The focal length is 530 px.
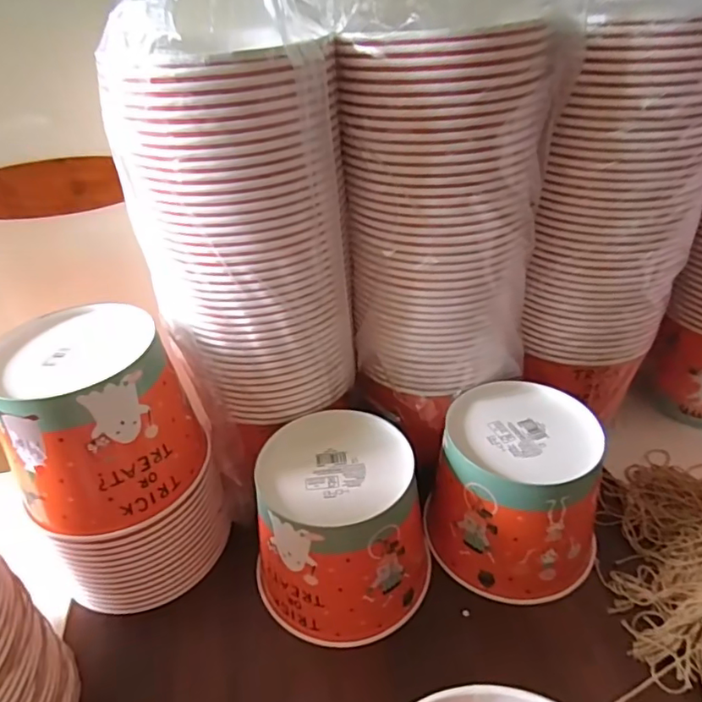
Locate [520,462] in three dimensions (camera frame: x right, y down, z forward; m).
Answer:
(0.140, 0.092, 0.441)

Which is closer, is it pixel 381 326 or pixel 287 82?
pixel 287 82

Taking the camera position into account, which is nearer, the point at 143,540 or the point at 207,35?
the point at 207,35

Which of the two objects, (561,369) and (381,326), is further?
(561,369)

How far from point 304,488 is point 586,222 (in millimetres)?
325

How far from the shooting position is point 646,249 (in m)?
0.46

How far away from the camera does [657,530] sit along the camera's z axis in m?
0.51

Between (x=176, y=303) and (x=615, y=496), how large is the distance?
472 mm

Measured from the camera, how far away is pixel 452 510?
0.47 meters

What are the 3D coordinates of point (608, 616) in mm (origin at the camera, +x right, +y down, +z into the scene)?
(220, 226, 455)

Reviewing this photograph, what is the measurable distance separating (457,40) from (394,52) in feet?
0.14

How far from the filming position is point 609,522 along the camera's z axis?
0.53 metres

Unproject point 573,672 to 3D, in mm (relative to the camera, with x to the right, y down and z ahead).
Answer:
(174, 252, 418)

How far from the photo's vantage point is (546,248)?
0.48 metres

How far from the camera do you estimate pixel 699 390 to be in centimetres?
60.5

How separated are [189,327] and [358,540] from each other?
0.706 ft

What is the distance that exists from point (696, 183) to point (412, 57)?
255 mm

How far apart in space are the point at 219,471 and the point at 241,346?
5.57 inches

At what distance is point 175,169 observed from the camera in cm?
35.6

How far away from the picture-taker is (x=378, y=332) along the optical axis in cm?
47.6

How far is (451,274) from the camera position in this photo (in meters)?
0.42

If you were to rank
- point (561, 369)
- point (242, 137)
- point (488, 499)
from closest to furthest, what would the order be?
point (242, 137), point (488, 499), point (561, 369)

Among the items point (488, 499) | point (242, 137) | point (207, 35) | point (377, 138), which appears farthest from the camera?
point (488, 499)
